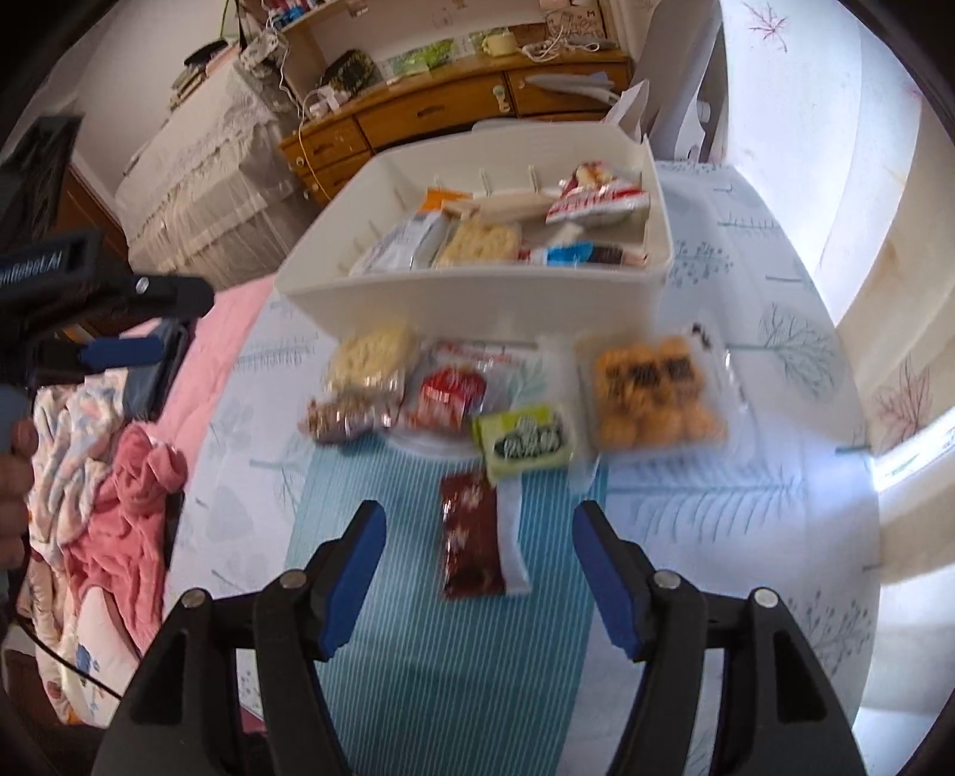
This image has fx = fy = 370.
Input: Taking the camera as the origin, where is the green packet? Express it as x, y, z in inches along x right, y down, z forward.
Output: (1.3, 0.7, 8.8)
